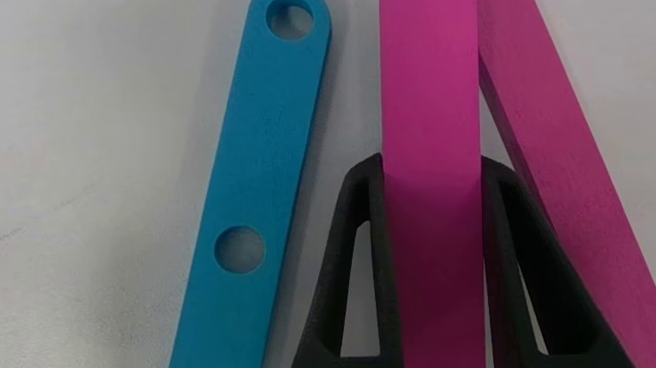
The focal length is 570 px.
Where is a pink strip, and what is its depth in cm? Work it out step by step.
Position in the image: (430, 50)
Opposite edges: (386, 188), (479, 186)
Size in pixels = sqrt((479 - 386)^2 + (188 - 186)^2) = 93 px
Real size ≈ 1.8 cm
Distance from the camera = focal length * real size / size in pixels = 570 * 1.8 / 93 = 11.0 cm
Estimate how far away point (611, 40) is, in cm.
14.4
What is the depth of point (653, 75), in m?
0.14
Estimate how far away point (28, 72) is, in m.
0.12
